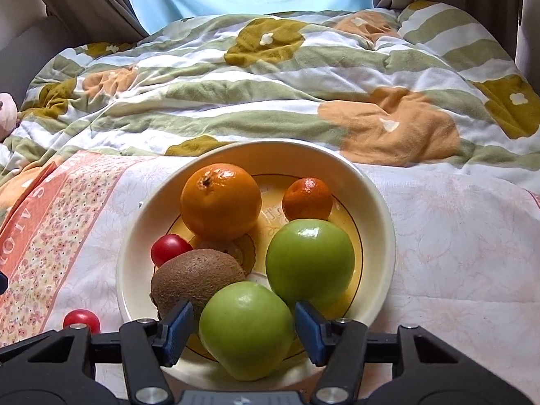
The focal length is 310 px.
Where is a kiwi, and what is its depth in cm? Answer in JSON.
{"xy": [197, 279], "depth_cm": 18.7}
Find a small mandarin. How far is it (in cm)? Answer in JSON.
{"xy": [306, 199], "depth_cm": 21.2}
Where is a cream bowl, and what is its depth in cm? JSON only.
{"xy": [380, 210], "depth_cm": 19.1}
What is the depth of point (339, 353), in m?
0.078
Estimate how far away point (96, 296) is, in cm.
26.2
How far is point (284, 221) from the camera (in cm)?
24.3
